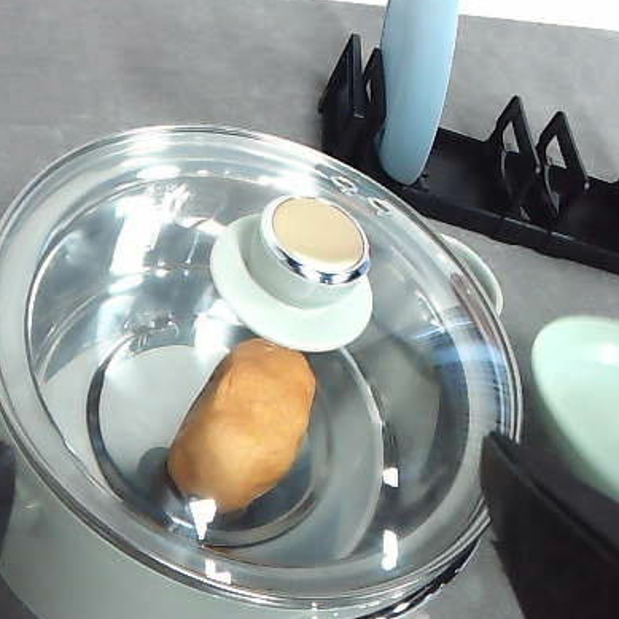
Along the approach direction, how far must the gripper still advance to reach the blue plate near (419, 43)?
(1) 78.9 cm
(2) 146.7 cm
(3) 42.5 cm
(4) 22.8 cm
3
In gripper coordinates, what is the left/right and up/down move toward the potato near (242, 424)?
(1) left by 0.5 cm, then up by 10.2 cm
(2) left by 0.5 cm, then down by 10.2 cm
2
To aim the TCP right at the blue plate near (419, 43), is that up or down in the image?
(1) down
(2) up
2
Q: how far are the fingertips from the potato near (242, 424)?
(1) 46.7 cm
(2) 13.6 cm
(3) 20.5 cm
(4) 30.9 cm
3
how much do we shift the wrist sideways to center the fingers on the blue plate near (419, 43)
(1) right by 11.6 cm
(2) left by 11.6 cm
1
